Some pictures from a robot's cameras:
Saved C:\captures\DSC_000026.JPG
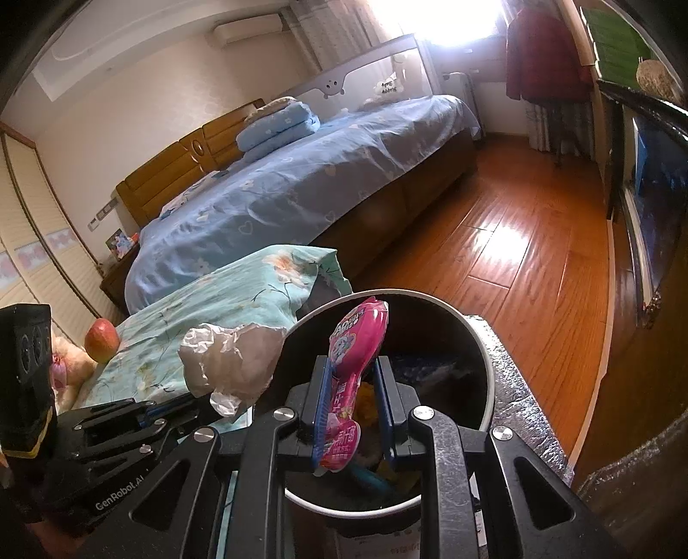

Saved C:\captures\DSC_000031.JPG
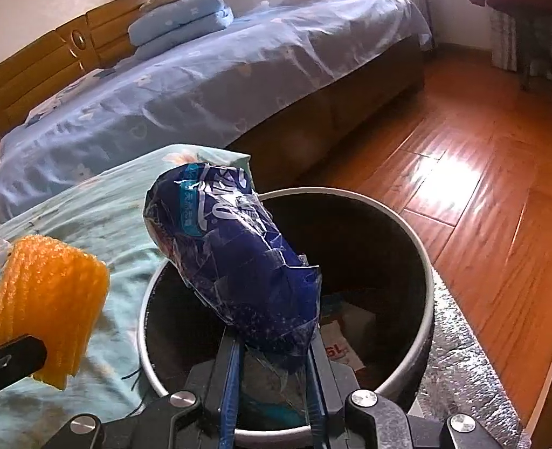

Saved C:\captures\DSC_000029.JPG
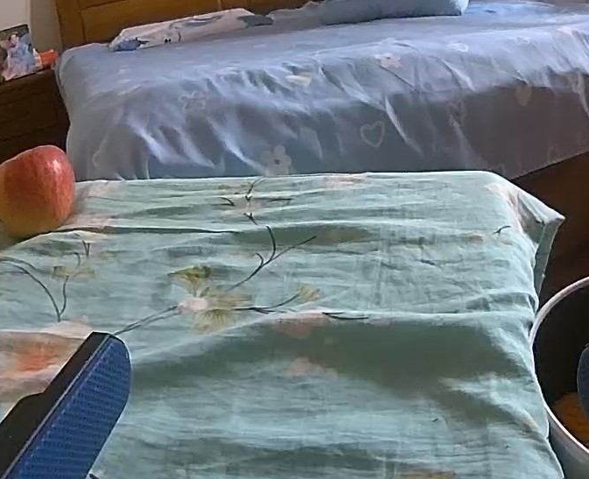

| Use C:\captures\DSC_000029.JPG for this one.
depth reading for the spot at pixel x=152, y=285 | 14.9 inches |
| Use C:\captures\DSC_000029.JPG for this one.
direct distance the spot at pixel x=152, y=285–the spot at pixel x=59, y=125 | 78.7 inches |
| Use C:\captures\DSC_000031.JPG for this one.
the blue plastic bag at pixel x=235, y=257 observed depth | 4.7 inches |
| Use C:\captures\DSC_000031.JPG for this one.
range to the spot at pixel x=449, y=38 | 70.7 inches |
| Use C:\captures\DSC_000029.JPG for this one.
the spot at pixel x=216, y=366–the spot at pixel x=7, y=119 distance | 84.7 inches |
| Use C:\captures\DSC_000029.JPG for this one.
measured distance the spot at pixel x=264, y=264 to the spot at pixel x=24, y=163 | 10.3 inches |
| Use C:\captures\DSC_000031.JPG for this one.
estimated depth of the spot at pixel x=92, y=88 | 59.5 inches |
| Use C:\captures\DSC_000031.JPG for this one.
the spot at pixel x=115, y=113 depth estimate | 24.0 inches |
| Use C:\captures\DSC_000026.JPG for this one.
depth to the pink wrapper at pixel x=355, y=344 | 4.8 inches |
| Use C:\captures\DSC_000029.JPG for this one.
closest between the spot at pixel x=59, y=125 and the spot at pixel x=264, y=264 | the spot at pixel x=264, y=264 |
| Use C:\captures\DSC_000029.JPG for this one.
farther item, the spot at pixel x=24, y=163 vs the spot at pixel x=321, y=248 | the spot at pixel x=24, y=163 |
